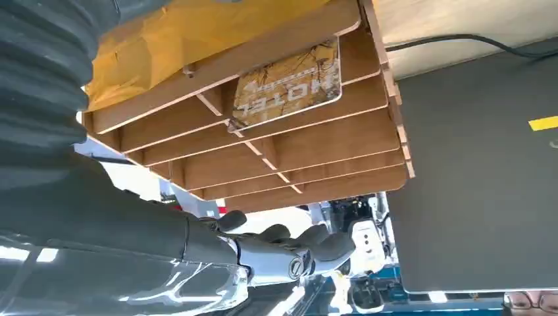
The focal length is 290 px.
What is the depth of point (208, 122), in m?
0.194
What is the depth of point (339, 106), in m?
0.177
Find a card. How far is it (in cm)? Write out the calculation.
Position in the image: (290, 85)
Edges: (232, 110), (339, 66)
Apparent span = √((339 - 232)² + (110 - 66)²) = 116 px
Real span ≈ 5.3 cm
Distance from the camera = focal length × real span / apparent span = 290 × 5.3 / 116 = 13.2 cm
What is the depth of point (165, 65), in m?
0.172
